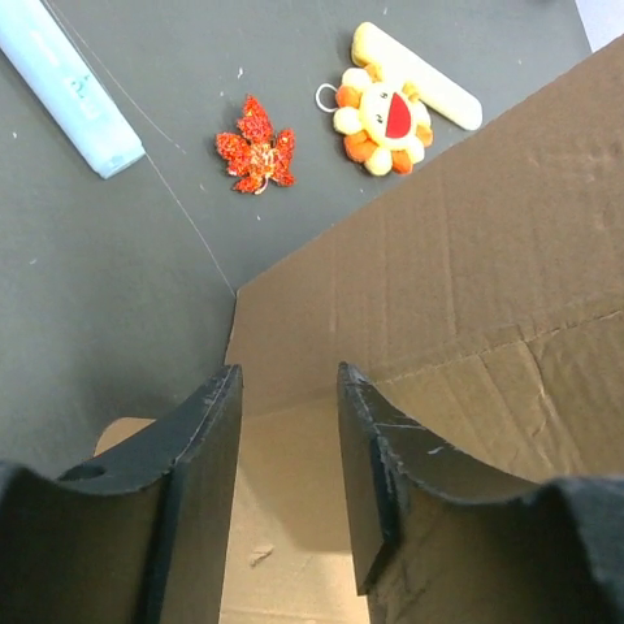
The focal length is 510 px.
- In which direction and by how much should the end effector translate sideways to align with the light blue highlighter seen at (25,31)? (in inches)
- Left: 3.8 inches
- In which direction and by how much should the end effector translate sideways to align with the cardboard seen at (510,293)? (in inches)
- Right: 2.0 inches
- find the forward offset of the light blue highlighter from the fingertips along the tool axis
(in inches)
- 4.5 inches
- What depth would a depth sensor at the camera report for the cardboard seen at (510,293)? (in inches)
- 4.5 inches
